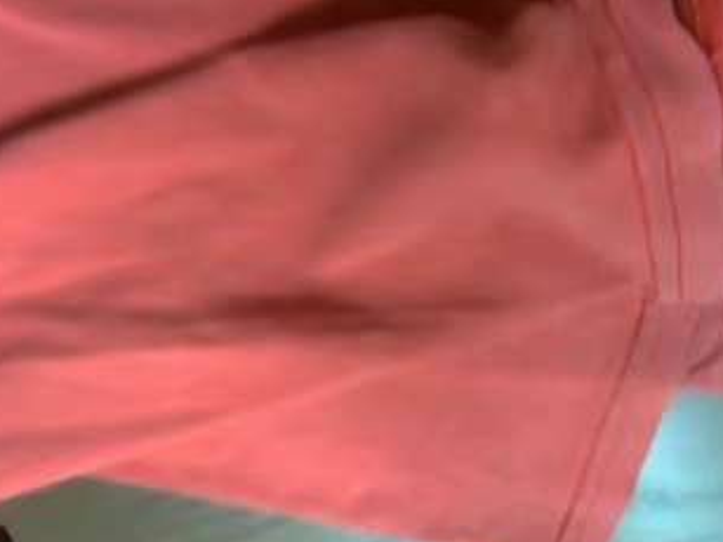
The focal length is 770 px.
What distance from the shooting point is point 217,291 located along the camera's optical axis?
23.6cm

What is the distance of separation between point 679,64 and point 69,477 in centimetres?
23.1

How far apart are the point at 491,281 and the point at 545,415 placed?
0.050 m

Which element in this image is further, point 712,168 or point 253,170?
point 253,170

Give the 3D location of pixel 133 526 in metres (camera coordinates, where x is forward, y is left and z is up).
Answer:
(0.286, 0.085, -0.096)

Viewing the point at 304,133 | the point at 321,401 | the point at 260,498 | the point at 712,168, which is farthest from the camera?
the point at 260,498

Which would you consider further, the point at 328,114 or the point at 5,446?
the point at 5,446

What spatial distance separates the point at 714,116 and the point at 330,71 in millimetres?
100

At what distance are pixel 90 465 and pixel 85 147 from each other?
11.0cm

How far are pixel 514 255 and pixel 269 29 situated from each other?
92 mm

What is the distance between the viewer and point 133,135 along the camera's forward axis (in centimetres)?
22.3

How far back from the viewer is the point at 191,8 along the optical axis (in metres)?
0.211

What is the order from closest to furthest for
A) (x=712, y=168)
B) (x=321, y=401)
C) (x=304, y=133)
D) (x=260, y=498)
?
1. (x=712, y=168)
2. (x=304, y=133)
3. (x=321, y=401)
4. (x=260, y=498)

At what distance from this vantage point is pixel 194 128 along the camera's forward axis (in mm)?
220

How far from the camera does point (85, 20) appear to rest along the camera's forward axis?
0.216 m

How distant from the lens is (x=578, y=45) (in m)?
0.194

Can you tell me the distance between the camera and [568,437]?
241 millimetres

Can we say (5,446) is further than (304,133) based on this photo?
Yes

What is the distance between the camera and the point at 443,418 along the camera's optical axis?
0.245 metres

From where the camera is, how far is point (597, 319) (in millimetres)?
223

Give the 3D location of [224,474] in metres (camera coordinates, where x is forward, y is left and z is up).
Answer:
(0.265, 0.047, -0.071)

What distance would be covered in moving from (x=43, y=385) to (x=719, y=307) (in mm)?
212

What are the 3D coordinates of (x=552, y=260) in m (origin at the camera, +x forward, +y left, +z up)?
(0.219, -0.055, 0.003)
